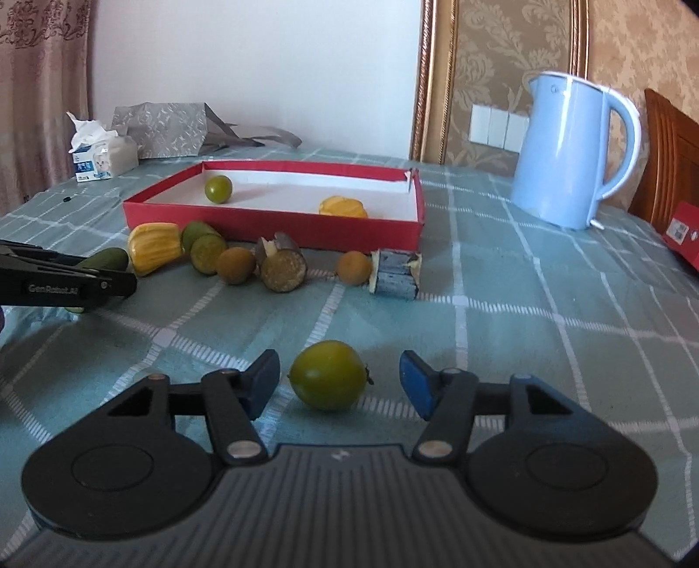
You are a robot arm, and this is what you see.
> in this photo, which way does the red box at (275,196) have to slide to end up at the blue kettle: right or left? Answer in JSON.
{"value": "right"}
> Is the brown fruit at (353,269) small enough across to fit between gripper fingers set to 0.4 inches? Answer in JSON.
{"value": false}
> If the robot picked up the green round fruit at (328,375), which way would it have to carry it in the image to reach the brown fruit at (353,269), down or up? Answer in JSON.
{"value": "up"}
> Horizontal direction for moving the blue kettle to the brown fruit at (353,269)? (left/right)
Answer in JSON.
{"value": "left"}
